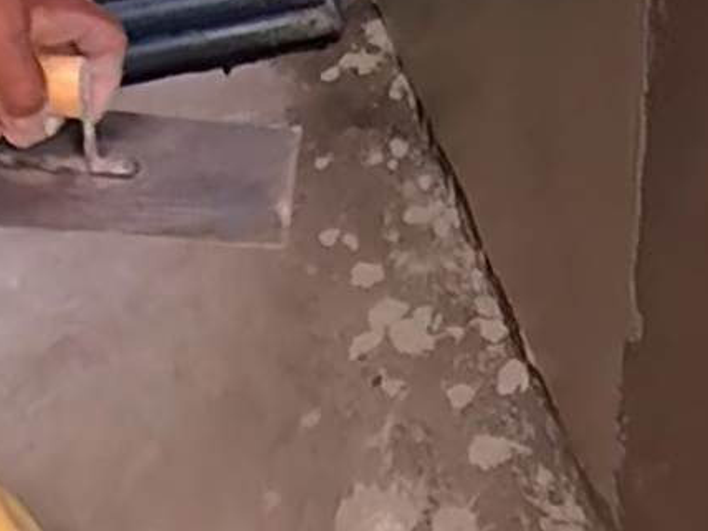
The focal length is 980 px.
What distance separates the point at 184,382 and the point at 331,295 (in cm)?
20.5

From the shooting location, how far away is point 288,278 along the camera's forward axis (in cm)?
120.4

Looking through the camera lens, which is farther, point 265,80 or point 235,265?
point 265,80

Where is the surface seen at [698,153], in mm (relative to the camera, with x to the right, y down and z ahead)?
(193, -63, 534)

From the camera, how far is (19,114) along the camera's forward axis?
1.594 ft

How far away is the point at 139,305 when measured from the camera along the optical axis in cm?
118.1

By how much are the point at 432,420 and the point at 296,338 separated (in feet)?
0.671

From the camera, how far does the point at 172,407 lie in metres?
1.067

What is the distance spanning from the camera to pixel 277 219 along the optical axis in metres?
0.533

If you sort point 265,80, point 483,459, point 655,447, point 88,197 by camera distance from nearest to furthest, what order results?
1. point 88,197
2. point 655,447
3. point 483,459
4. point 265,80

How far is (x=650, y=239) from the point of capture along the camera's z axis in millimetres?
607

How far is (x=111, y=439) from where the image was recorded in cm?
105.6

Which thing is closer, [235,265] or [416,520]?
[416,520]

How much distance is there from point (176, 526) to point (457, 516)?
272 millimetres

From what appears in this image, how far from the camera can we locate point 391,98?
1425mm

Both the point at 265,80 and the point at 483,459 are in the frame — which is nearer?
the point at 483,459

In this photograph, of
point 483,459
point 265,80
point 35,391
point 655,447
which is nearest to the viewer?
point 655,447

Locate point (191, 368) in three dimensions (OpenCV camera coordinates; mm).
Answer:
(-179, 114, 1100)

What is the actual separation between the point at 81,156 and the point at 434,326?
24.57 inches

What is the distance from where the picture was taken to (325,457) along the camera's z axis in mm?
1010

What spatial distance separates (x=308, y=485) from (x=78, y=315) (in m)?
0.399

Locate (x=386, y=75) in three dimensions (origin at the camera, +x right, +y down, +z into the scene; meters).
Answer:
(0.049, -0.281, 1.436)

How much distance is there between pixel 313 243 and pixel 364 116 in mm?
275
